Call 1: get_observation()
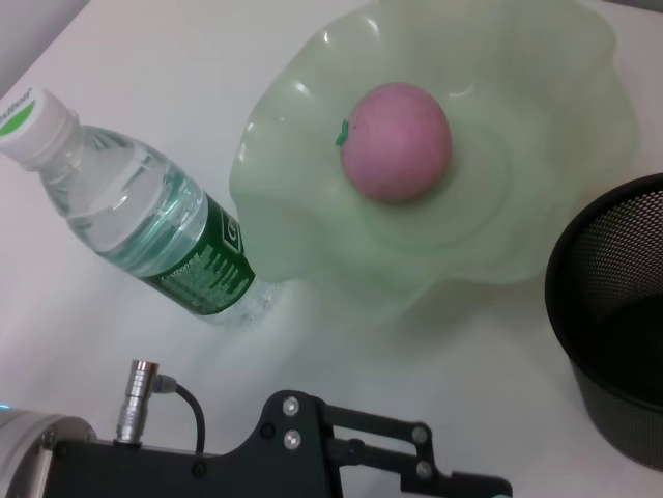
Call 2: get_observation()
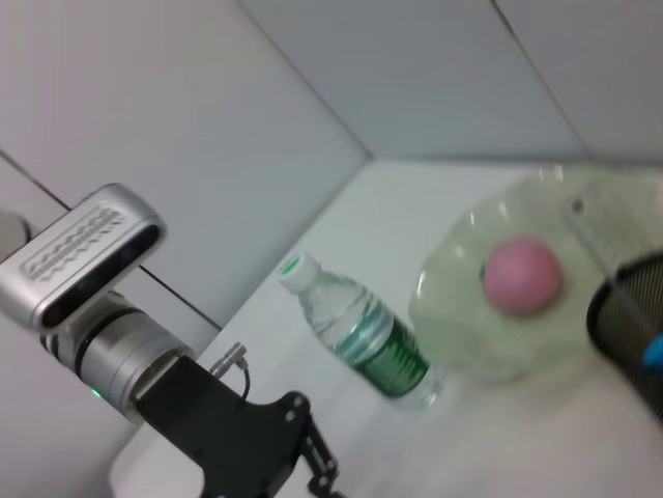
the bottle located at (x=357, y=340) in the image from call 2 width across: 0.058 metres
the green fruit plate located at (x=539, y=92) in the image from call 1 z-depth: 0.352 metres
